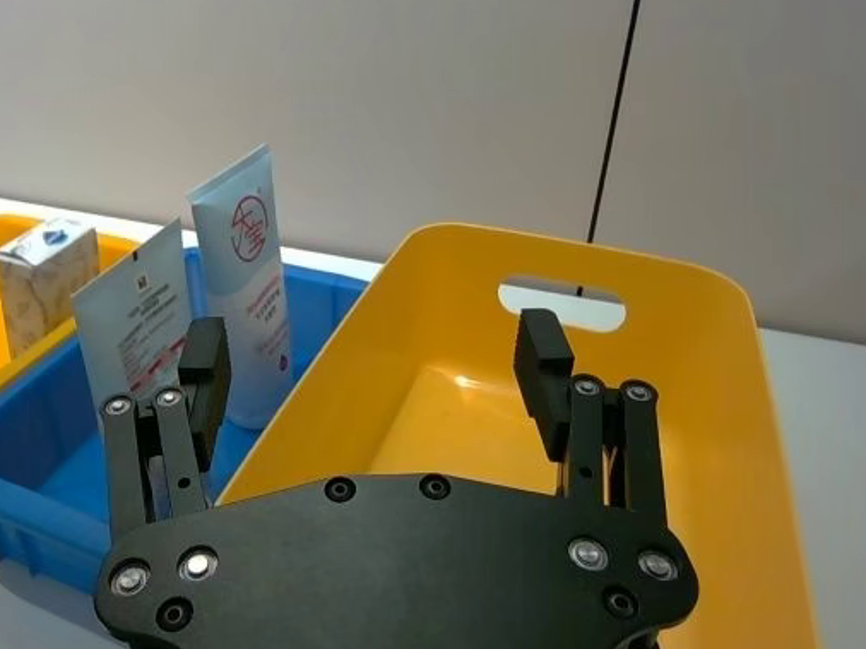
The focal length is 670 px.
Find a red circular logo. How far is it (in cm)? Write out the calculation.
Pixel: (249, 226)
Edges: (249, 196), (249, 261)
Span in pixels = 261 − 196 = 65 px
Actual span ≈ 3.7 cm
Depth = focal length × actual span / span in pixels = 670 × 3.7 / 65 = 38.1 cm
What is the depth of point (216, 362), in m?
0.169
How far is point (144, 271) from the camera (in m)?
0.289
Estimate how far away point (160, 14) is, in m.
0.605
